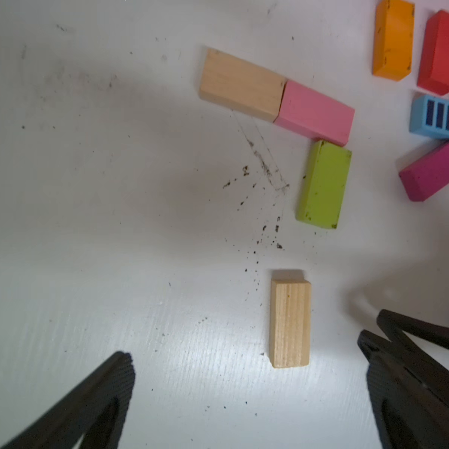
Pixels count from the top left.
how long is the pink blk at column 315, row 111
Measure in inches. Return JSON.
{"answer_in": 2.3}

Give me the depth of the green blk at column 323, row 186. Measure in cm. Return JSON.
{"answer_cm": 19.2}

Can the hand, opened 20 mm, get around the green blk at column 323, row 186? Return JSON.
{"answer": false}

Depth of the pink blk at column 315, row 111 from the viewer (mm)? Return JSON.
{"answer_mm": 191}

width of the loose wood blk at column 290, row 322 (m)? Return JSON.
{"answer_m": 0.030}

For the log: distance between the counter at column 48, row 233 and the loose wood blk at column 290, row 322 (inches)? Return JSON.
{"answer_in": 7.0}

